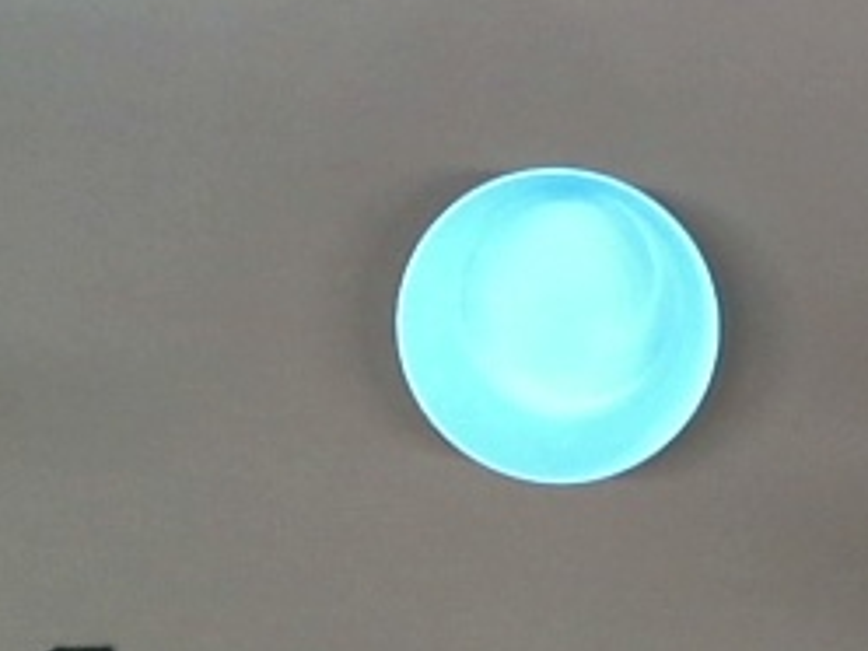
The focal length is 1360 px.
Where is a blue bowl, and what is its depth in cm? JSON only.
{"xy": [554, 309], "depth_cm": 54.2}
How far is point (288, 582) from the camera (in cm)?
56.6
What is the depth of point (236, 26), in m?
0.541
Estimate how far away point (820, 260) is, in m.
0.542
